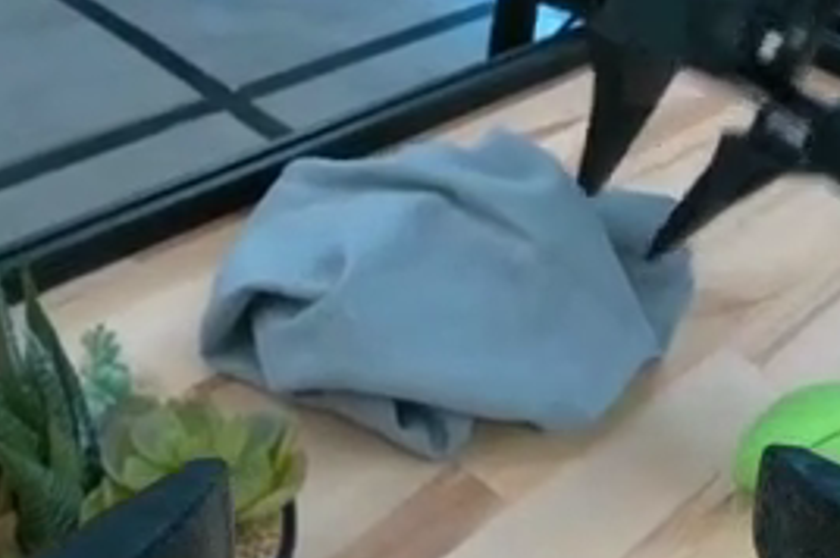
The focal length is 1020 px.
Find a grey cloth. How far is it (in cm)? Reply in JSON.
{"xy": [443, 296], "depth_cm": 41.0}
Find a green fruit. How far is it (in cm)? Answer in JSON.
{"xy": [835, 418], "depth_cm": 38.7}
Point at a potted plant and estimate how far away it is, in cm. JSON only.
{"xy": [4, 452], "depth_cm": 26.1}
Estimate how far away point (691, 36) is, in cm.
36.3
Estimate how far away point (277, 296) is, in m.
0.419
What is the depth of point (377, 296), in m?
0.401
